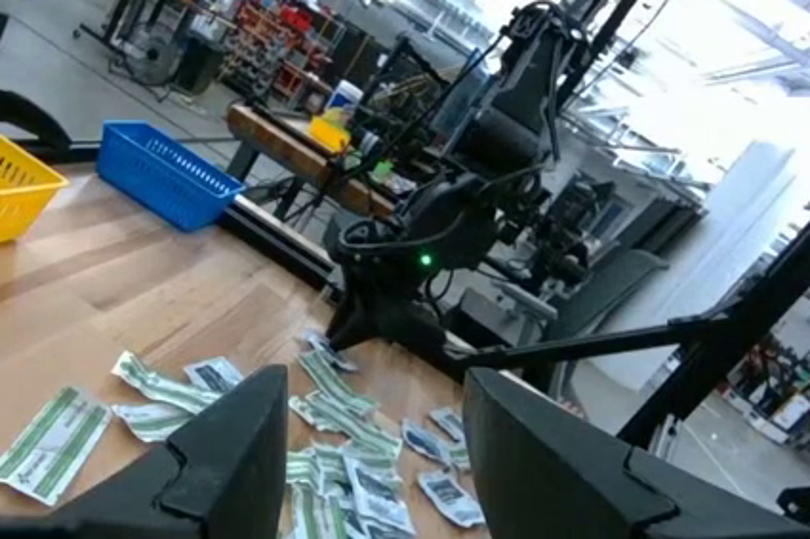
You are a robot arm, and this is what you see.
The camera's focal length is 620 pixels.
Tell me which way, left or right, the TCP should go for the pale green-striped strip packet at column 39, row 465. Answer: Left.
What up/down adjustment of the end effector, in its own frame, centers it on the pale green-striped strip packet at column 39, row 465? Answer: Down: 12.7 cm.
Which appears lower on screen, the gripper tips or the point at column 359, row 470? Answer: The point at column 359, row 470.
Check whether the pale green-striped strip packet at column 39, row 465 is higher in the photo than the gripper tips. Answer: No.
